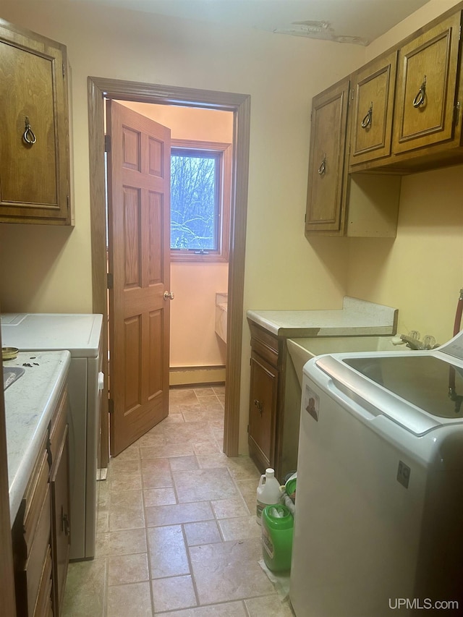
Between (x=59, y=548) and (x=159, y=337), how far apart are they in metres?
1.78

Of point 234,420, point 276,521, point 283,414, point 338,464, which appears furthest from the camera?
point 234,420

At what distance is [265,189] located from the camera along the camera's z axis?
2566 millimetres

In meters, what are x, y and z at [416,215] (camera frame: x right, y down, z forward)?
(0.92, -0.46, 2.13)

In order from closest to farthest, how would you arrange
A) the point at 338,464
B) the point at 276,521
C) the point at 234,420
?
the point at 338,464
the point at 276,521
the point at 234,420

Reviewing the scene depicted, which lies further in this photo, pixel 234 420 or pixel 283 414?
pixel 234 420

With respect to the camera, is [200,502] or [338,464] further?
[200,502]

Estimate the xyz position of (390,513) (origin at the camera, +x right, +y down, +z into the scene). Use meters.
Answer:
(0.36, 0.46, 0.96)

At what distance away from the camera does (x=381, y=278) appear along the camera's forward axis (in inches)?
95.1

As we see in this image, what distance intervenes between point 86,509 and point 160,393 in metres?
1.40

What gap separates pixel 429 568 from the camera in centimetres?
88

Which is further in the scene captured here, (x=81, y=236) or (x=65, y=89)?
(x=81, y=236)

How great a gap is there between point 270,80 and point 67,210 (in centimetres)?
140

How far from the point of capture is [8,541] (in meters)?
0.57

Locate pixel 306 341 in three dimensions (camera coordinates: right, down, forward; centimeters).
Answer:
(39, 17, 220)

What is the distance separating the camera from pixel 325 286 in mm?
2738

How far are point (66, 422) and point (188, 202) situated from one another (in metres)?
2.71

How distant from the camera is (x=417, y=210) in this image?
2.12 m

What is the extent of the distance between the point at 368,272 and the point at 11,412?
2059mm

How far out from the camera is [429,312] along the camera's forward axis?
203 cm

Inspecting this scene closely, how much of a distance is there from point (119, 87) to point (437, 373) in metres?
2.07

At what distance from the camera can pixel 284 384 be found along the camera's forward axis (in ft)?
7.23

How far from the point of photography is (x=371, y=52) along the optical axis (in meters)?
2.48
